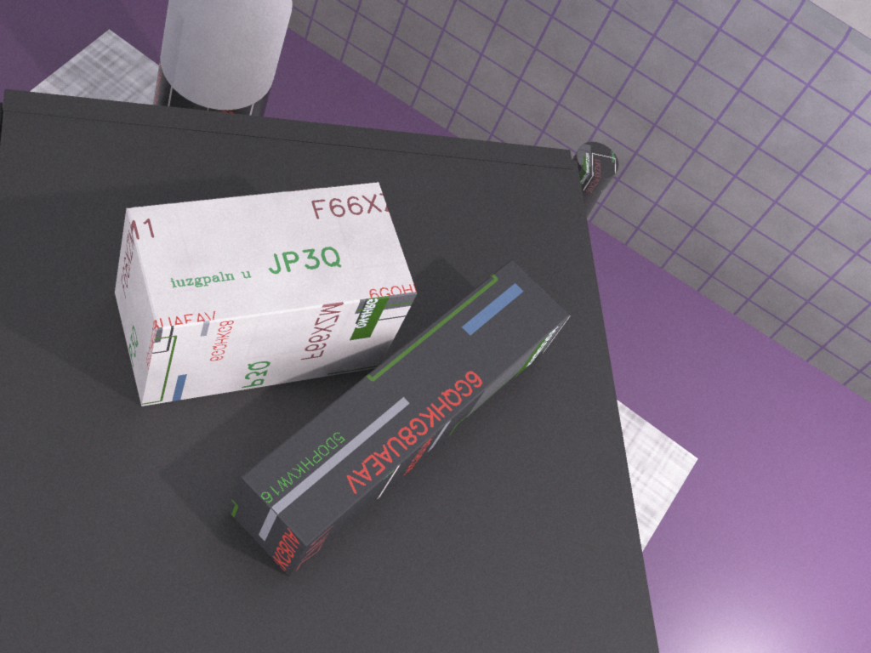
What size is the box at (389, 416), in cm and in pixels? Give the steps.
True span ≈ 19.3 cm
Opposite edges: (253, 537), (539, 284)
Span in pixels = √((539 − 253)² + (537 − 284)²) = 382 px
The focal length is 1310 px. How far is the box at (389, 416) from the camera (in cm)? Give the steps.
Depth = focal length × true span / span in pixels = 1310 × 19.3 / 382 = 66.2 cm
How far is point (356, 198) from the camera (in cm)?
62.1
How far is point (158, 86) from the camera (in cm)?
101.6
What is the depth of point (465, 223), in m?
0.73
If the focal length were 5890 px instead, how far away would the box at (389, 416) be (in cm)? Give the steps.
Depth = focal length × true span / span in pixels = 5890 × 19.3 / 382 = 297.6 cm
